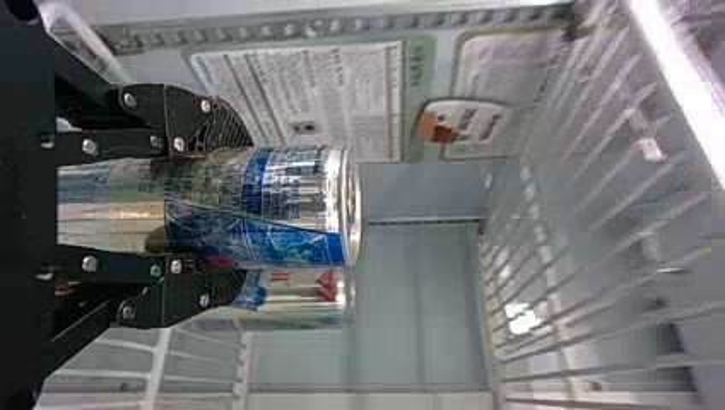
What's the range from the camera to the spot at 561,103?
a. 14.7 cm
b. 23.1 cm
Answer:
b.
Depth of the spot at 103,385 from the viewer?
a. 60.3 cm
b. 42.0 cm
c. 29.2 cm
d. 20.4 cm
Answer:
b.
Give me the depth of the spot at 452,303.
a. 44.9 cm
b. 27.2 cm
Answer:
a.
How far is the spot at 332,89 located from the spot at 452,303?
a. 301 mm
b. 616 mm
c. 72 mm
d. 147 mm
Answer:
a.
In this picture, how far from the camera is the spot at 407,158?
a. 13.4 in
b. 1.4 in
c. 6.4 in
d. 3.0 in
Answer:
a.
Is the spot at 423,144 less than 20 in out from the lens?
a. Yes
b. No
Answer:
a.
